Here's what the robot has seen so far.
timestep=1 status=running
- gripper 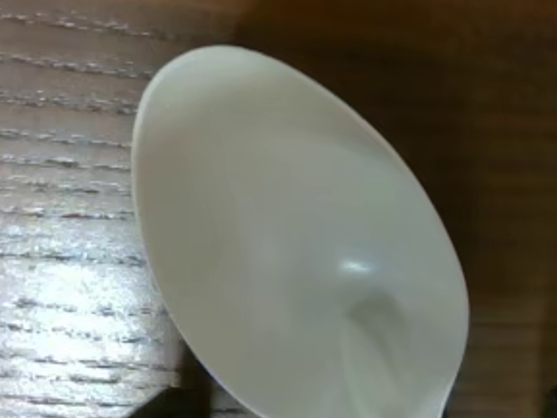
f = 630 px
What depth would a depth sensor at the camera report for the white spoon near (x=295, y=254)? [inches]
3.4 in

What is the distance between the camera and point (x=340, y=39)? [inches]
3.3 in

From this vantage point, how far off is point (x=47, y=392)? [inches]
4.0 in

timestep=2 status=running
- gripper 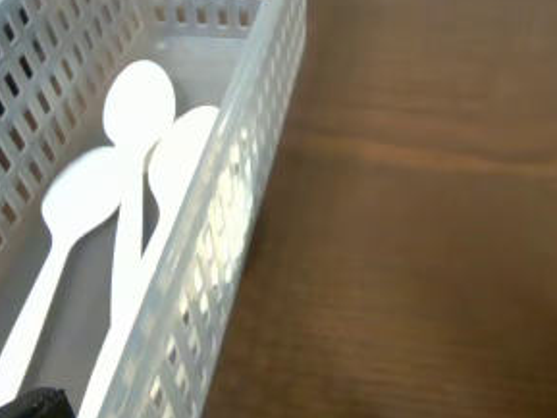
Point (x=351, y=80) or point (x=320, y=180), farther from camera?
Point (x=351, y=80)

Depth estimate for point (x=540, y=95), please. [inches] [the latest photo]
13.7 in

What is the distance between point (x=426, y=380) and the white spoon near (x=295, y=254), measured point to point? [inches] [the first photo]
1.2 in

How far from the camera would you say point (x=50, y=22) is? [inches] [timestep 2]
12.7 in

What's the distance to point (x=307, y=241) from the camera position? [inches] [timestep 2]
11.5 in

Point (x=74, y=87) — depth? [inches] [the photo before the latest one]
3.5 in

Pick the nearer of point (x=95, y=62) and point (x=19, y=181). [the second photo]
Point (x=19, y=181)

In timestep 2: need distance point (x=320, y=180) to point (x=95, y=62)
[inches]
5.8 in

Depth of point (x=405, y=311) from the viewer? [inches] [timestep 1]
3.6 in

